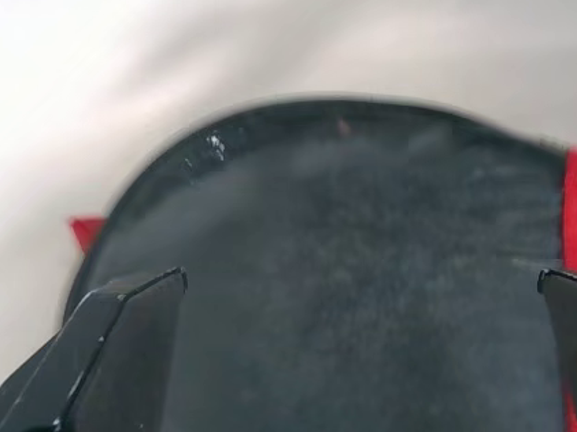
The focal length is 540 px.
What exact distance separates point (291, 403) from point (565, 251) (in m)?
0.103

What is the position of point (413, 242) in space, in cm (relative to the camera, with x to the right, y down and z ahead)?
(4.3, 0.9, 18.5)

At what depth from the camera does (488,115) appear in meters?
0.220

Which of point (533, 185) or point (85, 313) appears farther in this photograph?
point (533, 185)

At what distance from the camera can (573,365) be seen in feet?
0.287

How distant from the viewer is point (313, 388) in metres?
0.147

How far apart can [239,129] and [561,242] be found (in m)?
0.134

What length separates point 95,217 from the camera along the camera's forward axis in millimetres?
215

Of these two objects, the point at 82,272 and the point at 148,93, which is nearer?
the point at 82,272

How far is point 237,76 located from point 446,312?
0.572 feet

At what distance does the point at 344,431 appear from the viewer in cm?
13.7

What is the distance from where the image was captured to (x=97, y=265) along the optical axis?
7.77 inches

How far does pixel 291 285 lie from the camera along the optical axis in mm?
175

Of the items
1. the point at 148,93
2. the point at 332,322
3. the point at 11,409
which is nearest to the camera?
the point at 11,409

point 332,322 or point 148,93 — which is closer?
point 332,322

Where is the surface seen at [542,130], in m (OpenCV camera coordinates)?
(0.100, -0.034, 0.210)

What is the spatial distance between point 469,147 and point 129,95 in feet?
0.573

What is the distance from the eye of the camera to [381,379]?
0.482ft

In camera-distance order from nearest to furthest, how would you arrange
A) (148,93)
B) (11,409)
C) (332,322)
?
(11,409) → (332,322) → (148,93)

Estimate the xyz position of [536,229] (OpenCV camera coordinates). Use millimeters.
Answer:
(86, 5, 182)

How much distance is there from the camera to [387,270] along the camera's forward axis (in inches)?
6.91

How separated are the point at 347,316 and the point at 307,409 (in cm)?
3.3

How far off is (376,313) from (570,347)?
3.07 inches
